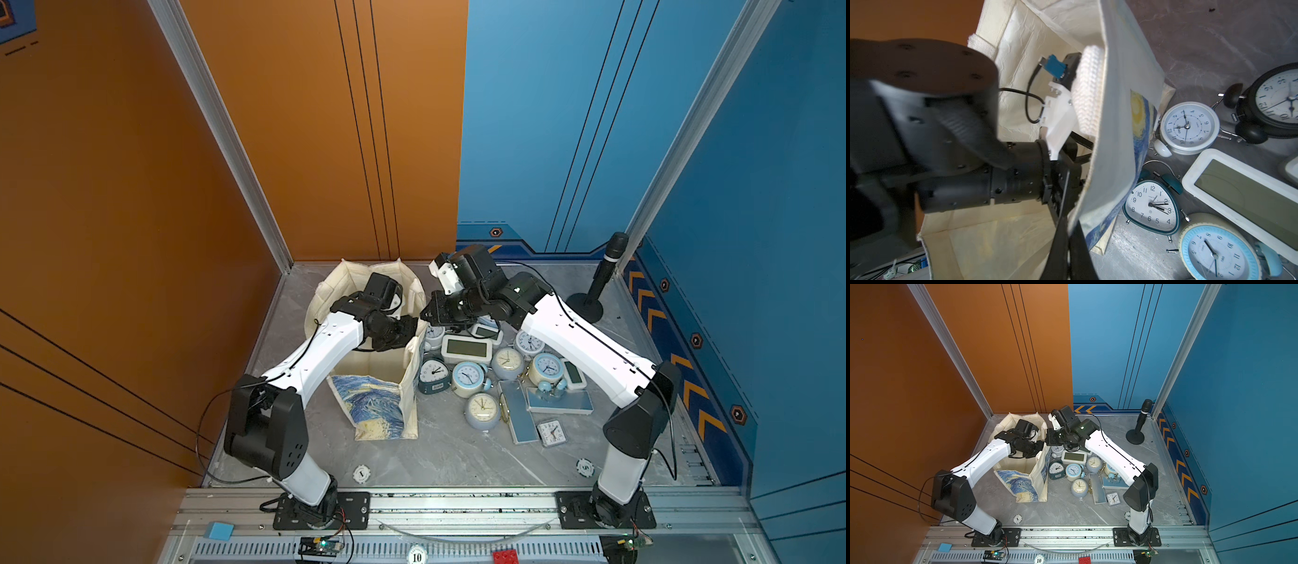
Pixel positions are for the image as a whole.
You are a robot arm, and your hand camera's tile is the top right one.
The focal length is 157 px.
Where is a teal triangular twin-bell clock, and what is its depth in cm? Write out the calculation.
Pixel: (1152, 208)
Edges: (1147, 229), (1174, 176)
Apparent size = √((1174 − 1147)² + (229 − 176)²) = 59 px
Physical size ≈ 9.3 cm
Distance = focal length × physical size / apparent size = 157 × 9.3 / 59 = 24.7 cm
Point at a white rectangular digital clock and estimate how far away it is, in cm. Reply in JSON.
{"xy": [1247, 193], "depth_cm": 20.6}
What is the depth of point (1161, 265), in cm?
28.4
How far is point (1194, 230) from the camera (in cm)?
22.3
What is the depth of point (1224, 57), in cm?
27.6
